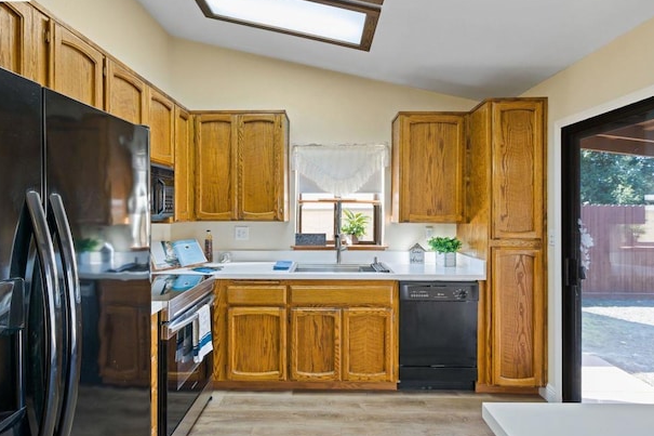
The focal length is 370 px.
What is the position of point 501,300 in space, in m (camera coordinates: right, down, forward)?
(1.26, 0.60, 2.72)

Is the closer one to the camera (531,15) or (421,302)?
(531,15)

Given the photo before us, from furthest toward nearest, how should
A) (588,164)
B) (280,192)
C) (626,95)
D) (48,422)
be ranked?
1. (280,192)
2. (588,164)
3. (626,95)
4. (48,422)

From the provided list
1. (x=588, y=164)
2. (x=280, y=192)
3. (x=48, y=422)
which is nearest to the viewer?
(x=48, y=422)

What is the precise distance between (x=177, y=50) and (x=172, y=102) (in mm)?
977

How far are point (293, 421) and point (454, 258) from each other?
5.85ft

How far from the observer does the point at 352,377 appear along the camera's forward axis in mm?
2776

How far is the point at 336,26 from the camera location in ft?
8.46

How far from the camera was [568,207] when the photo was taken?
256cm

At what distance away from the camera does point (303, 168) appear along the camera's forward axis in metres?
3.43

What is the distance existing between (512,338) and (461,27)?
2.15m

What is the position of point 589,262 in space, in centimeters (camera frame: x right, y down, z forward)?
(171, 29, 244)

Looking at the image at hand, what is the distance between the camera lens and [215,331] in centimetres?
275

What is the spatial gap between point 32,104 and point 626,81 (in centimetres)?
263

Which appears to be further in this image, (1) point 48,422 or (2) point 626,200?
(2) point 626,200

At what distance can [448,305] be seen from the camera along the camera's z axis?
2.77 meters

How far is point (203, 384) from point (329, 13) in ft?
8.52

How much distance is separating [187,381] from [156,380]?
40 centimetres

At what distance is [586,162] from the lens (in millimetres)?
2440

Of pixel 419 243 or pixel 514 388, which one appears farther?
pixel 419 243

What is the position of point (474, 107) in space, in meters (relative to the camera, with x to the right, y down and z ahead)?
(1.27, -0.96, 3.23)

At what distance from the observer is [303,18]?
8.47 feet

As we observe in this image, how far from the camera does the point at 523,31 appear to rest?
7.15 feet
